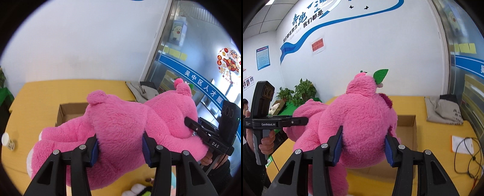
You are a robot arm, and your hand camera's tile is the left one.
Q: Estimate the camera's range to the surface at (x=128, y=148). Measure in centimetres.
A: Its depth is about 9.6cm.
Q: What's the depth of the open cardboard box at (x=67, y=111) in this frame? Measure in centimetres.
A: The camera is 43.2cm from the open cardboard box at (x=67, y=111).
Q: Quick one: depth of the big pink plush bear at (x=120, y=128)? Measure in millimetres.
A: 99mm, roughly.
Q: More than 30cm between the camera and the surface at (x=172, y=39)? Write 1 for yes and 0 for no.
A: 1
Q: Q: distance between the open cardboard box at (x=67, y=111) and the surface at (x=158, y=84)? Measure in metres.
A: 0.963m or so.
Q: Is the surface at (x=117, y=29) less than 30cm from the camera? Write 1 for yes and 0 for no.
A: 0
